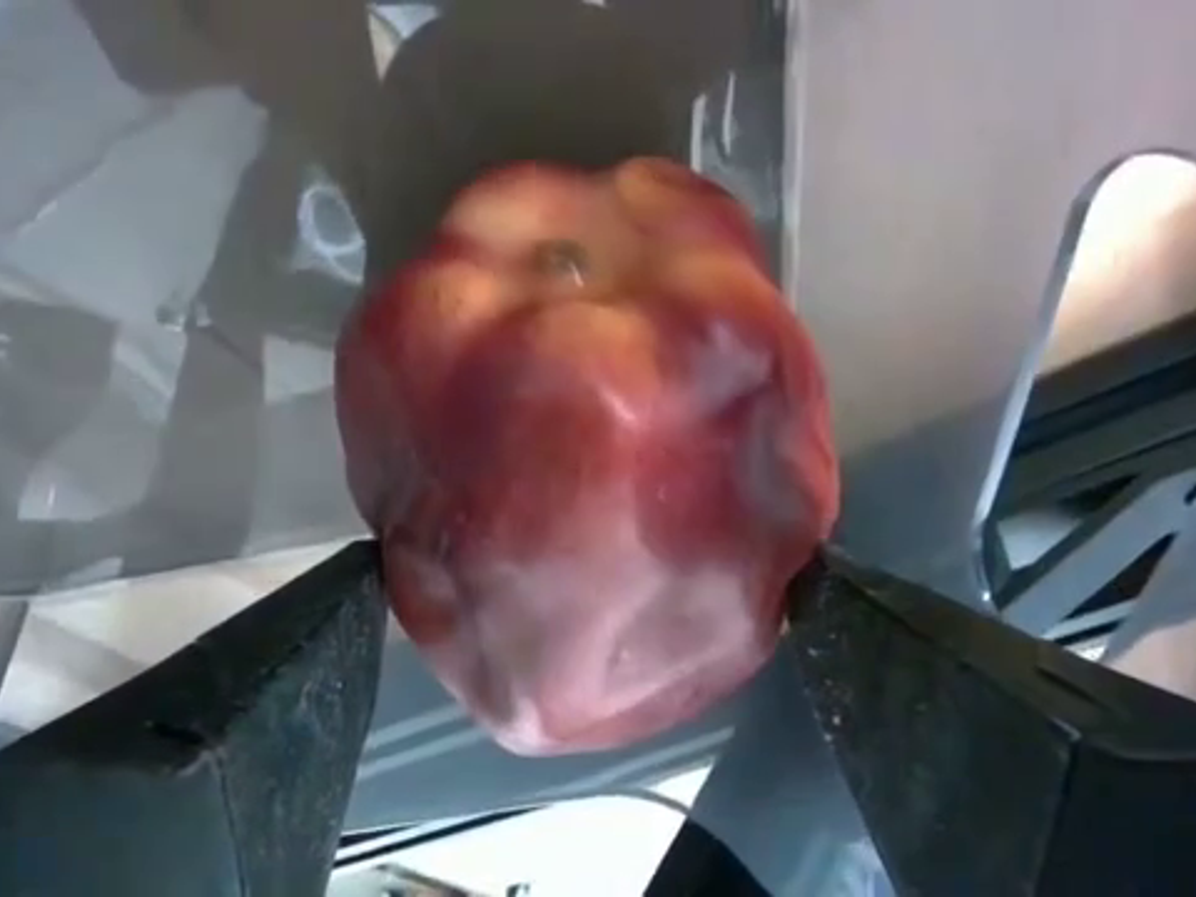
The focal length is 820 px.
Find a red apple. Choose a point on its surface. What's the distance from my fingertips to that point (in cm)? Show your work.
Where the fingertips would meet: at (621, 590), depth ≈ 10.9 cm
Red apple: at (581, 409), depth ≈ 8.4 cm
Forward = object depth - fingertip depth = 8.4 - 10.9 = -2.5 cm
Right of the fingertips ≈ -0.7 cm
Down from the fingertips ≈ -2.3 cm
Total distance = √(forward² + right² + down²) = √((-2.5)² + (-0.7)² + (-2.3)²) = 3.5 cm
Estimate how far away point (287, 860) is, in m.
0.072
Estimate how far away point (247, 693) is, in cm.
6.5
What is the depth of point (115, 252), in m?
0.115
